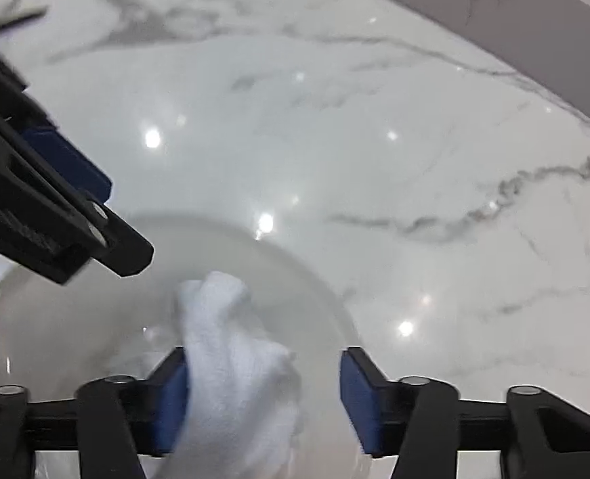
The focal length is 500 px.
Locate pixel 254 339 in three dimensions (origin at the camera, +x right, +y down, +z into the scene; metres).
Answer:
(-0.011, 0.027, 0.135)

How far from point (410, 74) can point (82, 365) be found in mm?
383

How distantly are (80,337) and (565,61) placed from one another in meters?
1.435

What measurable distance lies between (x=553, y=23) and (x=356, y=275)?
4.198 feet

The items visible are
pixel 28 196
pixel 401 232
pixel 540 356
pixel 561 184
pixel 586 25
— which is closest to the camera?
pixel 28 196

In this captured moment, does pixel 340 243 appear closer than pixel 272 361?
No

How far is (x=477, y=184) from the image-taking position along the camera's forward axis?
38.0 centimetres

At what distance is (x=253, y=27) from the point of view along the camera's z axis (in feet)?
1.524

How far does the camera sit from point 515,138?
0.431 m

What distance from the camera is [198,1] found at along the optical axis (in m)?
0.484

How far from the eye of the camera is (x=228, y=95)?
392 mm

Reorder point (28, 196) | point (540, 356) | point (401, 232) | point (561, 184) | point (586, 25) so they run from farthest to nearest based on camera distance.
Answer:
point (586, 25)
point (561, 184)
point (401, 232)
point (540, 356)
point (28, 196)

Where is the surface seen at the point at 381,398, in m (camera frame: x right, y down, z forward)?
(0.017, 0.032, 0.098)

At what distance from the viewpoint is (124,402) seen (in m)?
0.089

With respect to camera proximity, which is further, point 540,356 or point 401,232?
point 401,232

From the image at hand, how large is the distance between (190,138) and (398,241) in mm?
163

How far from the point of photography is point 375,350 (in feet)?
0.917

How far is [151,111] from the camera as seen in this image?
1.202 ft

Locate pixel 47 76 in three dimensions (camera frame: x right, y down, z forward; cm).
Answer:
(-20.7, -13.9, 37.6)

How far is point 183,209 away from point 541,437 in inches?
10.74

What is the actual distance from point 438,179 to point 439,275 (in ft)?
0.292

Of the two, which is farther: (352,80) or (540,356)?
(352,80)

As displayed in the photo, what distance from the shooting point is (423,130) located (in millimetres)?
408
